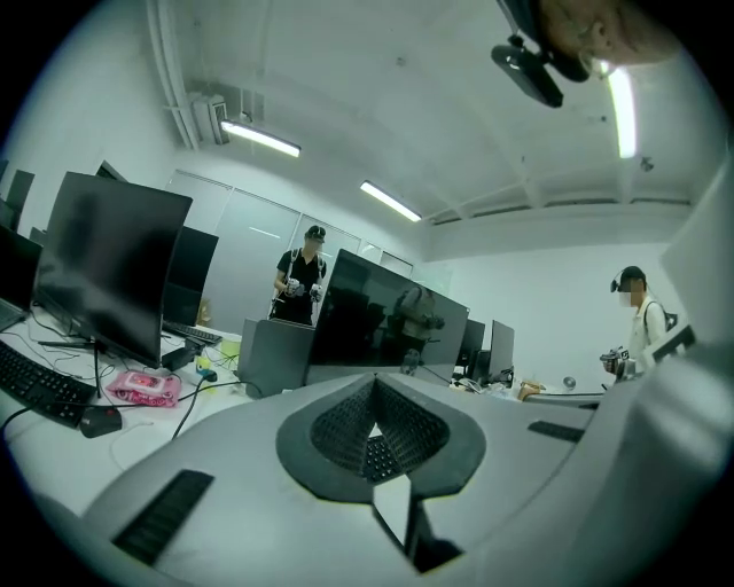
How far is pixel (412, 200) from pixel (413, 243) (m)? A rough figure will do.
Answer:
0.99 m
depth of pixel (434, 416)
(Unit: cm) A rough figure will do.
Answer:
6 cm
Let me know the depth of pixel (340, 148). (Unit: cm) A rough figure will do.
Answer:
253 cm
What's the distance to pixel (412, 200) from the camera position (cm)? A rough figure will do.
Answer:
345 cm
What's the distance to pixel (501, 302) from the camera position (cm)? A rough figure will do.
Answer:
235 cm
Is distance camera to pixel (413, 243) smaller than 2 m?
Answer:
No
